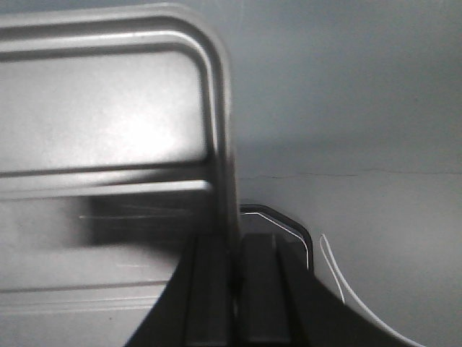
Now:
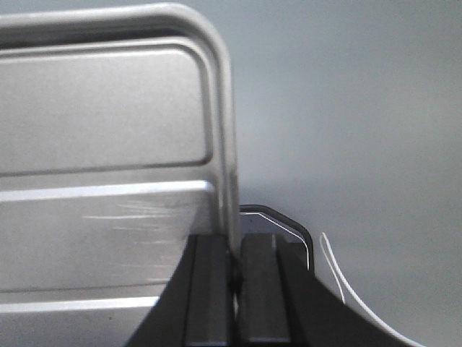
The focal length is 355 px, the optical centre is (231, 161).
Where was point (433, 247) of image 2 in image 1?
[433, 248]
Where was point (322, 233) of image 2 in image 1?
[322, 234]
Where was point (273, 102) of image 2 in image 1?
[273, 102]
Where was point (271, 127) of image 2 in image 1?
[271, 127]
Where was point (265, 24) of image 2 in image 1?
[266, 24]
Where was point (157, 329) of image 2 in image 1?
on the gripper
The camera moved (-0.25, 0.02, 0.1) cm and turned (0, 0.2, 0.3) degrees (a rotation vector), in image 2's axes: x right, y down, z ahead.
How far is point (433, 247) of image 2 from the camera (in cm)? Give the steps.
In image 1: (433, 248)
Lens distortion: small
With the camera's turn undone = (433, 248) rotated by (0, -0.2, -0.3) degrees = (432, 247)
Shift in x = 432 - 433 = -1 px, too small to triangulate
Depth ≈ 109.6 cm
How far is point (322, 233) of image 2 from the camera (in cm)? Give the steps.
In image 1: (322, 234)
Lens distortion: small
With the camera's turn undone = (322, 234) rotated by (0, -0.2, -0.3) degrees = (321, 233)
Shift in x = 321 - 322 = -1 px, too small to triangulate
Depth ≈ 100.6 cm
